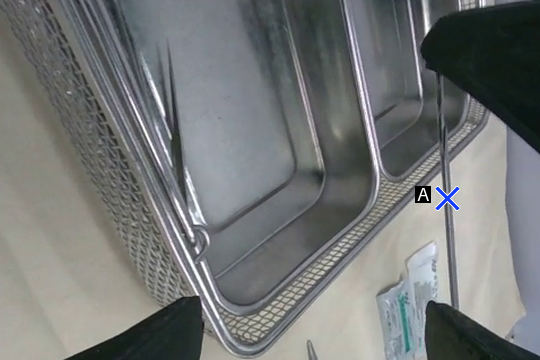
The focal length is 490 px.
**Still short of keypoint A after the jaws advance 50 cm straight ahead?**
no

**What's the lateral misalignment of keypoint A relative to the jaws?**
Looks like 14.1 cm right.

